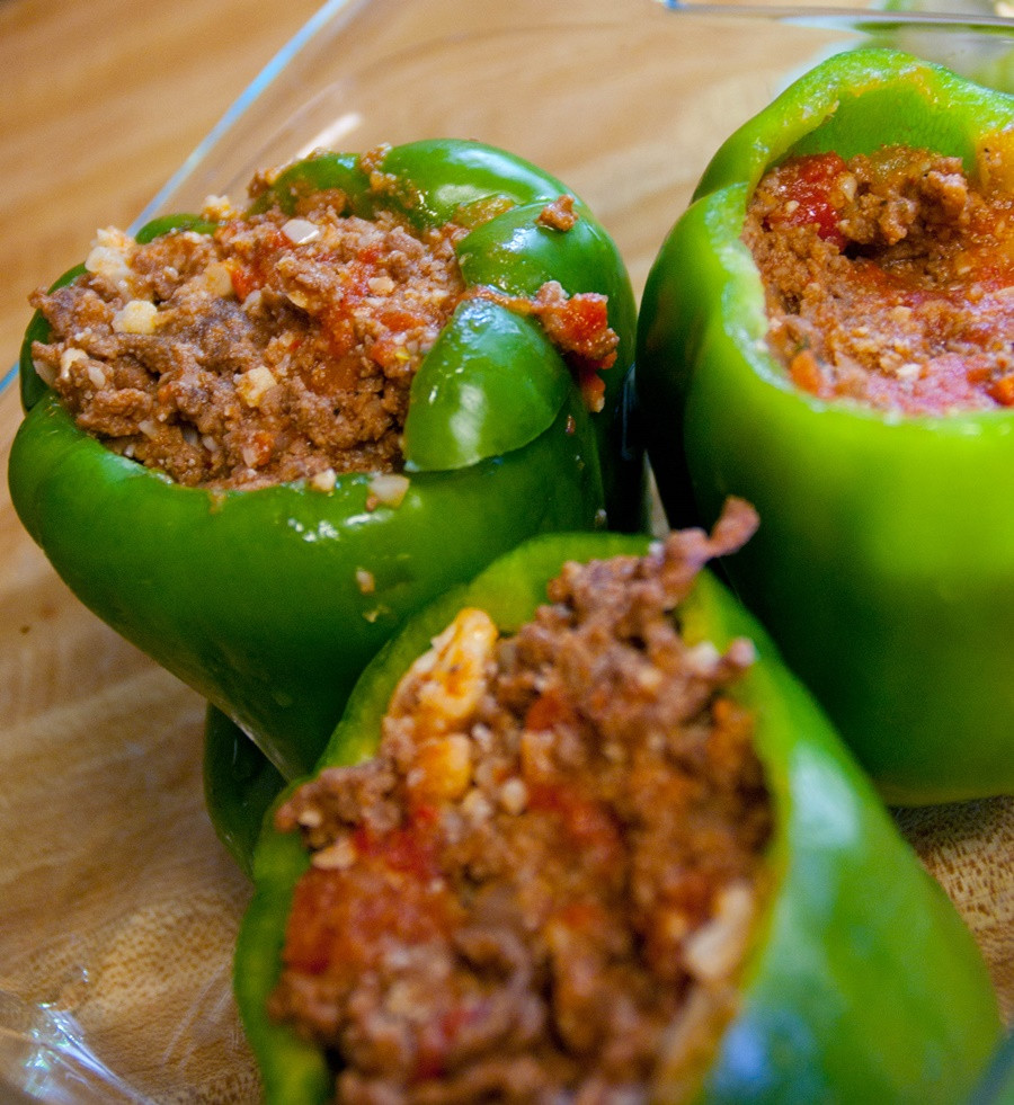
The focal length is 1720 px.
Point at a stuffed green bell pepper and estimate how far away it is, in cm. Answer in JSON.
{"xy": [325, 415], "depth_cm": 23.0}
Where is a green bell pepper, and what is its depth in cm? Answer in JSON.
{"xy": [338, 550], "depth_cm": 22.3}
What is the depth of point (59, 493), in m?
0.24
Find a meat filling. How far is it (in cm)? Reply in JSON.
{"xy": [270, 340], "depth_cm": 24.0}
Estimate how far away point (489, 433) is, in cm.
22.3
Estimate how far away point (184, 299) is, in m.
0.25
